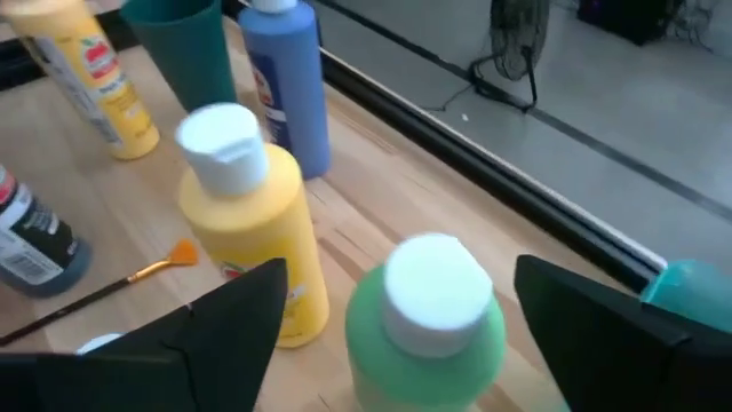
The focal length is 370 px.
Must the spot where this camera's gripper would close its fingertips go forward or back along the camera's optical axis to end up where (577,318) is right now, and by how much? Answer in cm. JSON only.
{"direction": "back", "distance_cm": 3.0}

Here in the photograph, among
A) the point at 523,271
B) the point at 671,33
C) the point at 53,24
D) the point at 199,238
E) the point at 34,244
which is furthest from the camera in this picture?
the point at 671,33

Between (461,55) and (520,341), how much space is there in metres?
2.10

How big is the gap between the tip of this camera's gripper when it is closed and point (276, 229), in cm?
6.2

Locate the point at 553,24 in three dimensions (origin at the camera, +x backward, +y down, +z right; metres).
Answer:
(-2.311, -1.141, 1.127)

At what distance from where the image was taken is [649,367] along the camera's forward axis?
6.2cm

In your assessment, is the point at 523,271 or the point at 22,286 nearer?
the point at 523,271

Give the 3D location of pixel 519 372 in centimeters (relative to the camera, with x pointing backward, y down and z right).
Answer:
(-23.3, 10.5, 9.2)

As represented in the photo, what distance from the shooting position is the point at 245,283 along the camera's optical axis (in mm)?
85

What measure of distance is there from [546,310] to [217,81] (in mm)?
365

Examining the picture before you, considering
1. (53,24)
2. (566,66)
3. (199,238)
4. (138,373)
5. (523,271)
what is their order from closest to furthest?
(138,373), (523,271), (199,238), (53,24), (566,66)

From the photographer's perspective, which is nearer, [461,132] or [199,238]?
[199,238]

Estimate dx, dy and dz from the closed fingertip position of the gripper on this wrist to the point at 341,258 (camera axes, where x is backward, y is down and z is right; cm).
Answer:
(-17.5, 2.1, -3.5)

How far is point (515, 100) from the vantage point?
178.9 centimetres

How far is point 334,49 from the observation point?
83.53 inches

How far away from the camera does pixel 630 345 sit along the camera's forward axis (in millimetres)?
66

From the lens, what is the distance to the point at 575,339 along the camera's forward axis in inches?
3.16

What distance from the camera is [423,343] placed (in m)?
0.09

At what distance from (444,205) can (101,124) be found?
0.30 meters

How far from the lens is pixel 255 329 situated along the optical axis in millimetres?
83

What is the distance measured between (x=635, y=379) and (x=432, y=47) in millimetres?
2294

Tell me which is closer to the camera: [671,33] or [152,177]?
[152,177]

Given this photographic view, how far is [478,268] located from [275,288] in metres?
0.05

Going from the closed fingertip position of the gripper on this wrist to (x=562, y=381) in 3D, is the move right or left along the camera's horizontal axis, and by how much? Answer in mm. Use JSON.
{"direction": "right", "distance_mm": 33}

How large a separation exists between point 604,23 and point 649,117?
898 mm

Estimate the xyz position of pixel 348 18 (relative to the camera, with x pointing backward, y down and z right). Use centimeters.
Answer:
(-235.5, -119.4, -16.1)

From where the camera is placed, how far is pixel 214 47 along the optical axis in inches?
13.17
